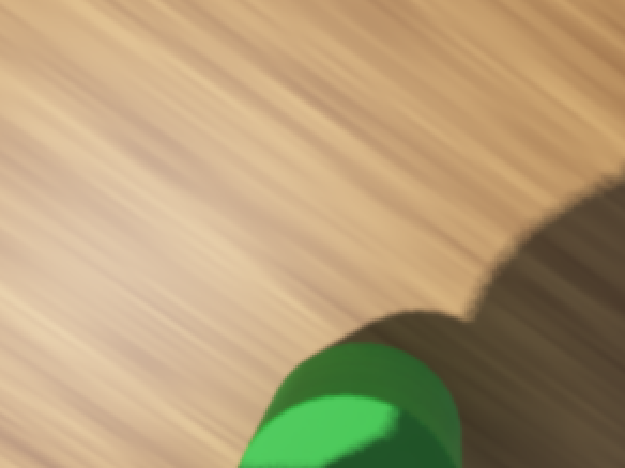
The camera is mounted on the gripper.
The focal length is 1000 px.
how far between pixel <1, 338> and pixel <58, 439>
I need it in mm.
20 millimeters

What is the depth value of pixel <1, 338>? I need it in mm.
182 millimeters

Need depth of pixel <52, 319> from the camera. I need it in mm.
180 millimeters

How far from the camera would you say pixel <58, 439> is? I need it in mm.
184 millimeters

Tell me: pixel <97, 289> or pixel <405, 443>, which is nearer the camera?
Pixel <405, 443>

